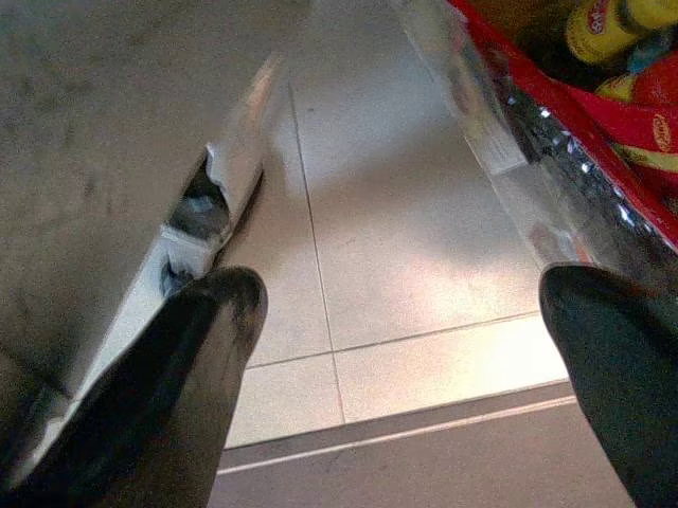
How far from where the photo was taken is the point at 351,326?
603 millimetres

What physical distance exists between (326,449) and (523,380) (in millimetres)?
294

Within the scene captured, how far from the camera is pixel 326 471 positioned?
1.877 ft

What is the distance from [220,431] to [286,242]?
53.9 cm

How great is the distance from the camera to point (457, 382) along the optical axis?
23.78 inches

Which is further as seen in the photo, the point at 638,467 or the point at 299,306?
the point at 299,306

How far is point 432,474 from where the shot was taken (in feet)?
1.87

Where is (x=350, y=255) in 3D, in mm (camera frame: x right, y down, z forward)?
(15, 9, 613)

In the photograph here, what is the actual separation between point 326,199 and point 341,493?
0.40 meters

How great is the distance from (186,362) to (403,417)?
0.59 m

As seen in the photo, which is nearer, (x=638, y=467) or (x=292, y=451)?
(x=638, y=467)

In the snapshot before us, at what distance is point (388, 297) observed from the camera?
60.9 cm

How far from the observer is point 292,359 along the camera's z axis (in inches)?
23.31

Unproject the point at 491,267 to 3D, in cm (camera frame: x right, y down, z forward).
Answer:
(21.8, 2.6, 61.7)

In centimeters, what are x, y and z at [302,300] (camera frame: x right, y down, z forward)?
(-5.2, 7.1, 60.3)

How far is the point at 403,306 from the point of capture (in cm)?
60.9

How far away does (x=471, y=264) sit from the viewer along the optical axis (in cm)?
61.6

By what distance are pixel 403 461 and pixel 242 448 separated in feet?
0.71

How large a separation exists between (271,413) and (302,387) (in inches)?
2.08

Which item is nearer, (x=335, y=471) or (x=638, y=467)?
(x=638, y=467)

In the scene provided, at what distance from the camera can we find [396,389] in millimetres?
598
